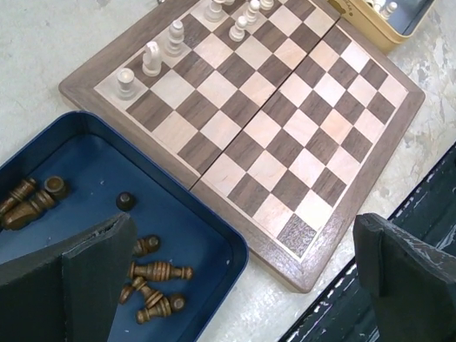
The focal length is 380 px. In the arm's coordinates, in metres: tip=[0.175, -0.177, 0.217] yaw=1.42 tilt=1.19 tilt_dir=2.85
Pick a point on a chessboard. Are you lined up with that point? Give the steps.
Chessboard: pixel (271, 115)
Where the gripper would land, going straight down: (182, 258)
Error right in the picture: about 0.076 m
Error up in the picture: about 0.139 m
Picture right, in the arm's axes = (cos(yaw), sin(yaw)) = (cos(1.42), sin(1.42)) = (0.150, 0.989)
Picture up, in the arm's axes = (-sin(yaw), cos(yaw)) = (-0.989, 0.150)
Move = error right * picture right + error up * picture up = 0.076 * (0.150, 0.989) + 0.139 * (-0.989, 0.150) = (-0.126, 0.096) m
New position = tip + move = (0.175, -0.177) + (-0.126, 0.096) = (0.049, -0.081) m
Length of the move = sqrt((-0.126)^2 + 0.096^2) = 0.158 m
Lined up (within 0.02 m)? 0.158 >= 0.02, so no
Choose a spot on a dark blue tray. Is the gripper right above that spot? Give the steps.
Dark blue tray: pixel (79, 150)
Where the gripper would land, going straight down: (182, 258)
Error right in the picture: about -0.095 m
Error up in the picture: about 0.088 m
Picture right, in the arm's axes = (cos(yaw), sin(yaw)) = (cos(1.42), sin(1.42)) = (0.150, 0.989)
Picture up, in the arm's axes = (-sin(yaw), cos(yaw)) = (-0.989, 0.150)
Move = error right * picture right + error up * picture up = -0.095 * (0.150, 0.989) + 0.088 * (-0.989, 0.150) = (-0.101, -0.081) m
New position = tip + move = (0.175, -0.177) + (-0.101, -0.081) = (0.074, -0.258) m
Length of the move = sqrt((-0.101)^2 + (-0.081)^2) = 0.129 m
Lined up (within 0.02 m)? 0.129 >= 0.02, so no
